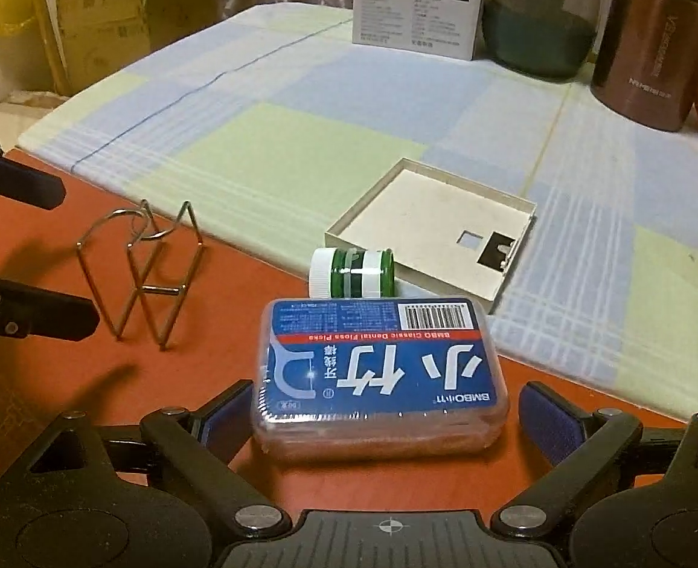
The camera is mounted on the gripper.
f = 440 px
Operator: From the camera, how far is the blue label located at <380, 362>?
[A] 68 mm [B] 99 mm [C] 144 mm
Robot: C
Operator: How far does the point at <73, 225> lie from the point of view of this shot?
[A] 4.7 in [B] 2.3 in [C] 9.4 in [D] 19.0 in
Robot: C
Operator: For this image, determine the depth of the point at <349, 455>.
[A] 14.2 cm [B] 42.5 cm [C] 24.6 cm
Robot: A
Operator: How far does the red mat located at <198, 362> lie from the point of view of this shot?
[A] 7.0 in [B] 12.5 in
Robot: A
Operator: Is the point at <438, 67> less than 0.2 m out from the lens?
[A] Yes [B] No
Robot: B
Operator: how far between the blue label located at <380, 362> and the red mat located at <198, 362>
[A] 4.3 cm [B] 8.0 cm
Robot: B
